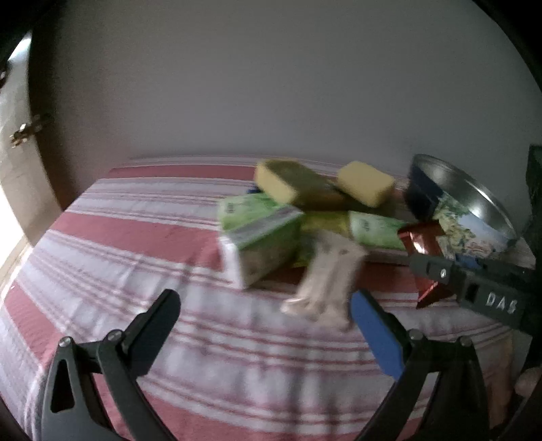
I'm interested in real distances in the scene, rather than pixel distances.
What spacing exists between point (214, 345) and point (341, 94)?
0.37m

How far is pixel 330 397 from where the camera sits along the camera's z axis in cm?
9.4

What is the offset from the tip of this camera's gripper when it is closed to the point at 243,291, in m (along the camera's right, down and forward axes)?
(-0.019, 0.013, 0.027)

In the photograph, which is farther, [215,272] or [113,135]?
[113,135]

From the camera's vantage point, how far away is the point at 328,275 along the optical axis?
0.472 feet

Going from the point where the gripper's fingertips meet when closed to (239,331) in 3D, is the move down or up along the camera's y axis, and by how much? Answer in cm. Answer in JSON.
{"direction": "down", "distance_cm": 3.6}

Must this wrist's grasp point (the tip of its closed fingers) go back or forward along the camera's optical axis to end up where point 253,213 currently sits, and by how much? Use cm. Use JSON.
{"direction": "forward", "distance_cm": 5.7}

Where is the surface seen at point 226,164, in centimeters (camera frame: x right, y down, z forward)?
(-7.2, -11.8, 34.4)

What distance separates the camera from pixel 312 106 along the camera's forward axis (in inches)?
11.53

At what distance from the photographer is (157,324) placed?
75 mm

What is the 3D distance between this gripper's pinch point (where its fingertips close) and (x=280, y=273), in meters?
0.04

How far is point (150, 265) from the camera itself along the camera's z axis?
173mm

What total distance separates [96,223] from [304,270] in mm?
282

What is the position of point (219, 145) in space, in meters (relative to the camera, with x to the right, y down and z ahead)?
(-0.090, -0.163, 0.358)

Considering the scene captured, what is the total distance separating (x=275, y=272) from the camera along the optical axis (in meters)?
0.17

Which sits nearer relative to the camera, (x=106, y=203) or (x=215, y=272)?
(x=215, y=272)

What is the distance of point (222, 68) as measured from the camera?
257mm

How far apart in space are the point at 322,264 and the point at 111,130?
0.52 meters

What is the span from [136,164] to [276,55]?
1.169 ft

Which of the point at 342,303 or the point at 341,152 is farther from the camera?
the point at 341,152

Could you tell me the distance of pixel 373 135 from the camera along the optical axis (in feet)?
1.01

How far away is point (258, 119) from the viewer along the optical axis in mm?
320

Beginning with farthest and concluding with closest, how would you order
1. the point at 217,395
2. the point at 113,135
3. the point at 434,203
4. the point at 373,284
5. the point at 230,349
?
the point at 113,135 > the point at 434,203 > the point at 373,284 > the point at 230,349 > the point at 217,395

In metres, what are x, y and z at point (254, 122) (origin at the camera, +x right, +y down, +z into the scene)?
(-0.022, -0.190, 0.324)

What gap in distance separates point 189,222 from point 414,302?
0.814 ft

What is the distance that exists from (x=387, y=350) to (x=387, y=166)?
38.1cm

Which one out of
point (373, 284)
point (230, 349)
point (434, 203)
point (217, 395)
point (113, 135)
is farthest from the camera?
point (113, 135)
